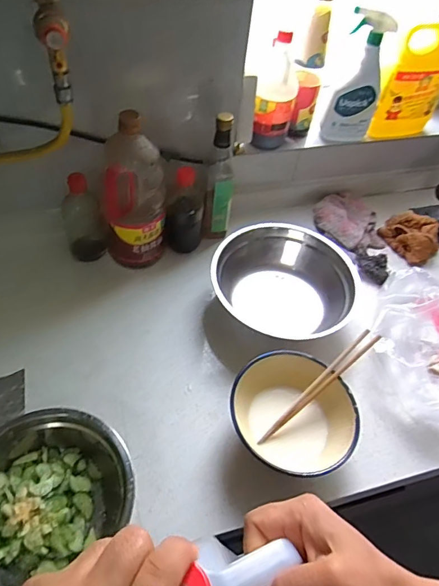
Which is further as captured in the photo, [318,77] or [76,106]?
[318,77]

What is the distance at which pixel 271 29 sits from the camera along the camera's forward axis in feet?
2.61

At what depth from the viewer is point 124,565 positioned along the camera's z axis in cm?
21.6

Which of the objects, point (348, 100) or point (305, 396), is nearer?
point (305, 396)

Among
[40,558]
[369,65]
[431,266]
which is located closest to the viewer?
[40,558]

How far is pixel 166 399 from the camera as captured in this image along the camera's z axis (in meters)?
0.68

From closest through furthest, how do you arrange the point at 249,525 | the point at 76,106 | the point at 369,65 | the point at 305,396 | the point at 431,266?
the point at 249,525 → the point at 305,396 → the point at 76,106 → the point at 369,65 → the point at 431,266

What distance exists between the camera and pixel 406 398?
0.70m

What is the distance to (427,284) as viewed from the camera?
2.610 feet

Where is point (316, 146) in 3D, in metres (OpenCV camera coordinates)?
(0.216, -0.328, 0.971)

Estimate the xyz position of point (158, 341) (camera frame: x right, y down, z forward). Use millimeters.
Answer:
(-105, 83, 751)

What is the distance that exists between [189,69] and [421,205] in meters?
0.65

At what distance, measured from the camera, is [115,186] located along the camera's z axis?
69.9 cm

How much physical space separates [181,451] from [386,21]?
81.9 centimetres

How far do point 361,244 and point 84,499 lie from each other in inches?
27.31

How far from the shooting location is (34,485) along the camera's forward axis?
0.56 meters

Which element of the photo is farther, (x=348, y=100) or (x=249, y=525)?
(x=348, y=100)

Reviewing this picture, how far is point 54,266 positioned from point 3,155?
238 millimetres

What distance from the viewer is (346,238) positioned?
0.94 metres

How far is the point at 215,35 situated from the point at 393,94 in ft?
1.38

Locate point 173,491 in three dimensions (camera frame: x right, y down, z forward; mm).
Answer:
(-64, 268, 606)

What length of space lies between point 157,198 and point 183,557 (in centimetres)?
59.8

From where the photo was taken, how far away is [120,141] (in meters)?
0.66
